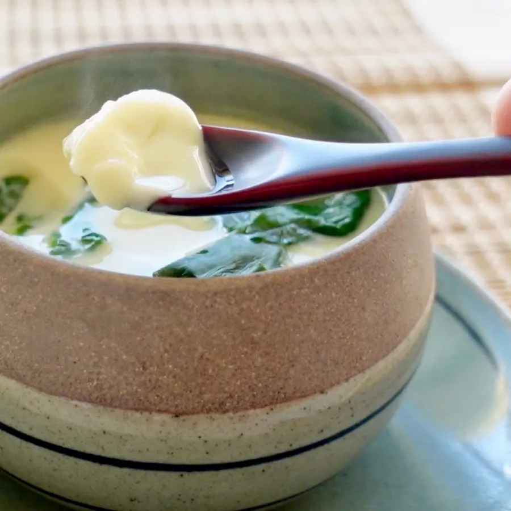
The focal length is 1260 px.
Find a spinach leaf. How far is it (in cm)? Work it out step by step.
Location: (306, 217)
Opposite edges: (224, 226), (366, 209)
Apparent span = √((366 − 224)² + (226 − 209)²) = 143 px
Physical span ≈ 2.9 cm
Depth = focal length × physical span / apparent span = 1260 × 2.9 / 143 = 25.6 cm
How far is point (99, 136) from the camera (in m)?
0.24
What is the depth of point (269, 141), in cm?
23.9
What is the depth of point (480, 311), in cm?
27.6
